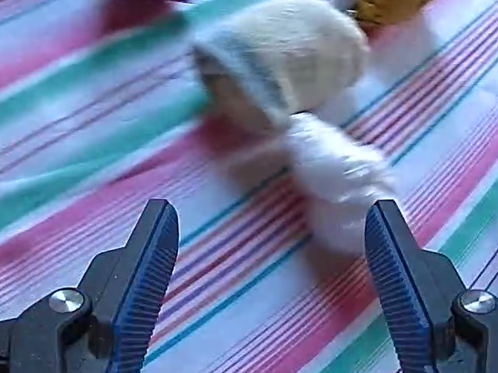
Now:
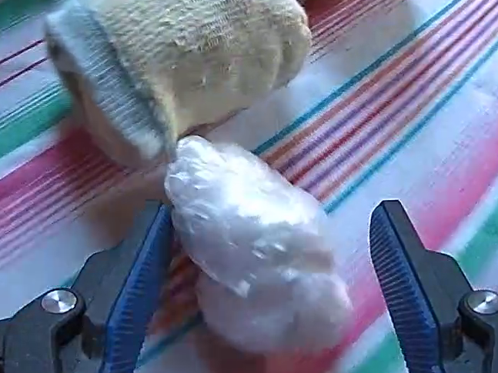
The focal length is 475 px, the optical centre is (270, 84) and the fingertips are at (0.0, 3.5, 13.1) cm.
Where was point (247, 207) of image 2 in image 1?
[340, 152]
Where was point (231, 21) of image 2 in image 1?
[322, 40]
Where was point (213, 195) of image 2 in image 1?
[322, 143]
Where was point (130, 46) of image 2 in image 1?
[262, 54]
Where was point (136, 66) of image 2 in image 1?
[267, 66]
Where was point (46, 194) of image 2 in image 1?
[193, 161]
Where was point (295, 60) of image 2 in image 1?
[359, 67]
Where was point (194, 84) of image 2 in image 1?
[302, 79]
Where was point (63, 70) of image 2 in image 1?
[207, 74]
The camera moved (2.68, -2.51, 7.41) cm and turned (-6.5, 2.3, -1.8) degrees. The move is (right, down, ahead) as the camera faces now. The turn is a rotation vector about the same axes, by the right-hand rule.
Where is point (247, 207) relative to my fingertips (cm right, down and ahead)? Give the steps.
Match in image 1: (340, 152)
Lens distortion: small
Without the rotation = (340, 152) rotated by (6.5, -2.3, 1.8) degrees = (319, 99)
Shift in y = 99 - 207 = -108 px
Pixels from centre = 99 - 84 = 15 px
Depth = (focal length * move down - pixels from centre * move ahead) / shift = (475 * (-2.51) - 15 * 7.41) / (-108) = (-1192.25 - 111.15) / (-108) = -1303.4 / (-108) = 12.1 cm
Right of the camera = (x - centre x) * depth / focal length = (247 - 270) * 12.1 / 475 = -0.6 cm
Down from the camera = (y - centre y) * depth / focal length = (207 - 84) * 12.1 / 475 = 3.1 cm
From the fingertips = (right, down, depth) - fingertips = (-0.6, 3.1, 12.1) - (0.0, 3.5, 13.1) = (-0.6, -0.4, -1.0) cm
Would the fingertips close on that exact spot? yes
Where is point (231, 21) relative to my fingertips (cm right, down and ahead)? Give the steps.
Match in image 1: (322, 40)
Lens distortion: small
Without the rotation = (322, 40) rotated by (6.5, -2.3, 1.8) degrees = (306, -14)
Shift in x = 306 - 231 = 75 px
Pixels from centre = 306 - 270 = 36 px
Depth = (focal length * move right - pixels from centre * move ahead) / shift = (475 * 2.68 - 36 * 7.41) / 75 = (1273 - 266.76) / 75 = 1006.24 / 75 = 13.4 cm
Right of the camera = (x - centre x) * depth / focal length = (231 - 270) * 13.4 / 475 = -1.1 cm
Down from the camera = (y - centre y) * depth / focal length = (21 - 84) * 13.4 / 475 = -1.8 cm
From the fingertips = (right, down, depth) - fingertips = (-1.1, -1.8, 13.4) - (0.0, 3.5, 13.1) = (-1.1, -5.3, 0.3) cm
Would the fingertips close on that exact spot? no
